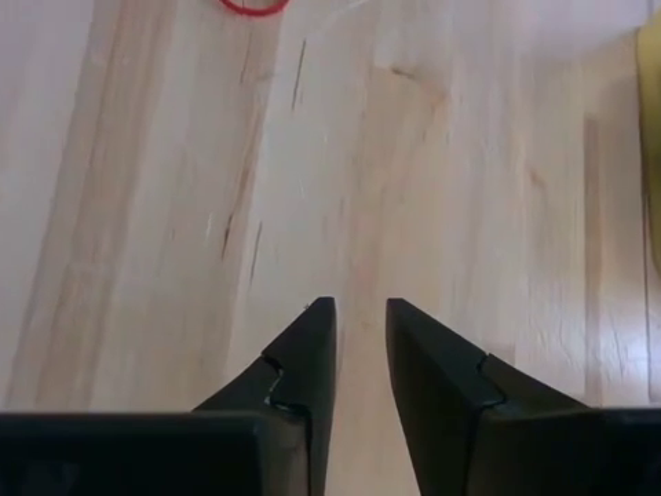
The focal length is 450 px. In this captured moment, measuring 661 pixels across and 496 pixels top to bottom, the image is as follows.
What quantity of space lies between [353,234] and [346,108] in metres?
0.06

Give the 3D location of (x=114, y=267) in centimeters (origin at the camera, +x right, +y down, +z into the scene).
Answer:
(-7.8, 0.7, 16.2)

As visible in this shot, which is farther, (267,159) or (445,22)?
(445,22)

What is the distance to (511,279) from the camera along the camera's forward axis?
0.720 ft

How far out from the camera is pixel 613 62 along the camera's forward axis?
0.27 metres

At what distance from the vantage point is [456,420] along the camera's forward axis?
2.69 inches

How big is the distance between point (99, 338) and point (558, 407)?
0.15 m

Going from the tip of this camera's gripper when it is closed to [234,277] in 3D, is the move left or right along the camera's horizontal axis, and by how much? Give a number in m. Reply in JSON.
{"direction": "left", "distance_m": 0.048}

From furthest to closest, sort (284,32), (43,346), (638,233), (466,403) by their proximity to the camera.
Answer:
(638,233) → (284,32) → (43,346) → (466,403)

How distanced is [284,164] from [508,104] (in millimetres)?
130

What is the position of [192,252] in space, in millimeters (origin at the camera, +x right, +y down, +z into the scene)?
(-53, 2, 172)

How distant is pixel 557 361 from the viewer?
22.0cm

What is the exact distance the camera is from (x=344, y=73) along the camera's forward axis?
0.679 feet

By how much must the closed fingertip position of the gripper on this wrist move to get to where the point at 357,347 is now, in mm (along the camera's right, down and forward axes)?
(1, 24, 79)

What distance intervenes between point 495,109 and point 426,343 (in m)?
0.19

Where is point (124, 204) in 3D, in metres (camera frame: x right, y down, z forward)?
(-0.077, -0.016, 0.167)

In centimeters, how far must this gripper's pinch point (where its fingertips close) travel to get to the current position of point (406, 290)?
9.4

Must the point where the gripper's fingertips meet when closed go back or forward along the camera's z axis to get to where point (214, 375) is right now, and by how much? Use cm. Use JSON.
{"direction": "forward", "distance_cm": 5.8}

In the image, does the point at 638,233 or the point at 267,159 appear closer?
the point at 267,159

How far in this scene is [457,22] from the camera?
0.768 feet

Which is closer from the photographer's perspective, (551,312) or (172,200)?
(172,200)

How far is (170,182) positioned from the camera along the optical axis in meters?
0.17

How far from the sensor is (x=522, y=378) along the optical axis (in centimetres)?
6.9

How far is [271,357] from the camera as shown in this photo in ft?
0.24

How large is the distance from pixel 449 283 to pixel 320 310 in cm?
12.6

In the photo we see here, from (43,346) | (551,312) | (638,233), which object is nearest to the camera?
(43,346)

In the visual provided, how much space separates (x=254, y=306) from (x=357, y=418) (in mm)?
62
